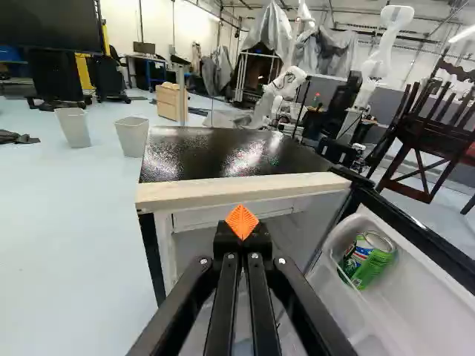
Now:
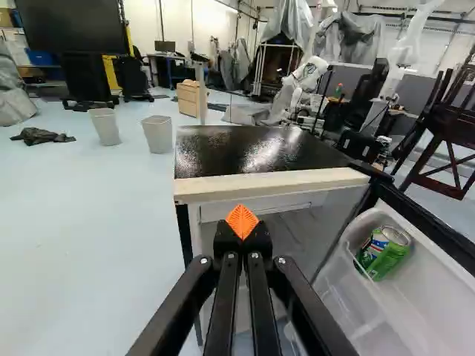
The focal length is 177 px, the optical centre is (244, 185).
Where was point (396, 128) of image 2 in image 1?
[369, 137]
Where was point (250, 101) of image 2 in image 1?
[232, 107]
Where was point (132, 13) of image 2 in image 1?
[109, 13]
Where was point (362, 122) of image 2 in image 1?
[338, 130]
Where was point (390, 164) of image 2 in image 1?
[364, 170]
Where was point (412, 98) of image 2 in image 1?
[382, 109]
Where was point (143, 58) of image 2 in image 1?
[120, 58]
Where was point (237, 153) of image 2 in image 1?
[218, 156]
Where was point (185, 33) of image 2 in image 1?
[166, 36]
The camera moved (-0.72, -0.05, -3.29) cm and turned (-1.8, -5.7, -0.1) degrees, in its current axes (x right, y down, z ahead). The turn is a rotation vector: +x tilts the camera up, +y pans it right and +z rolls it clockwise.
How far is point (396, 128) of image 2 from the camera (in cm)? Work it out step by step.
In image 1: (369, 137)
Lens distortion: small
Without the rotation = (369, 137) rotated by (1.8, 5.7, 0.1) degrees = (399, 127)
Shift in x = 399 - 396 = 3 px, too small to triangulate
Estimated depth: about 251.2 cm
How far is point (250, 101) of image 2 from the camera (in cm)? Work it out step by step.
In image 1: (232, 107)
Lens distortion: small
Without the rotation = (232, 107) rotated by (1.8, 5.7, 0.1) degrees = (250, 100)
Shift in y = 100 - 101 = -1 px, too small to triangulate
Estimated depth: about 498.9 cm
